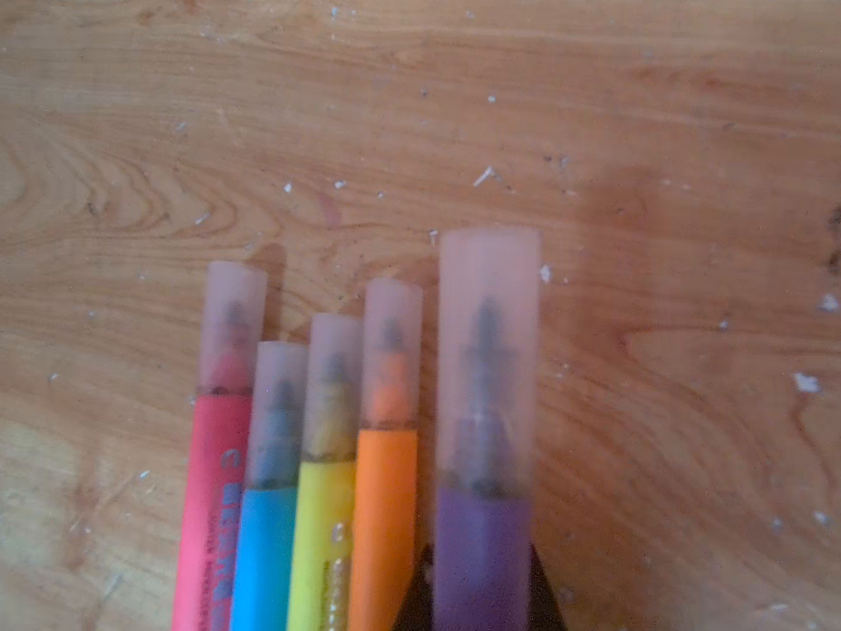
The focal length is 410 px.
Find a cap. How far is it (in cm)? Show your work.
Pixel: (236, 284)
Edges: (225, 393), (238, 262)
Span in the image = √((238 − 225)² + (393 − 262)²) = 132 px
Physical span ≈ 3.6 cm
Distance from the camera = focal length × physical span ÷ span in the image = 410 × 3.6 ÷ 132 = 11.2 cm
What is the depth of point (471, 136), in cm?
12.1
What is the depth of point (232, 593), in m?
0.10
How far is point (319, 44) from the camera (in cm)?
13.9
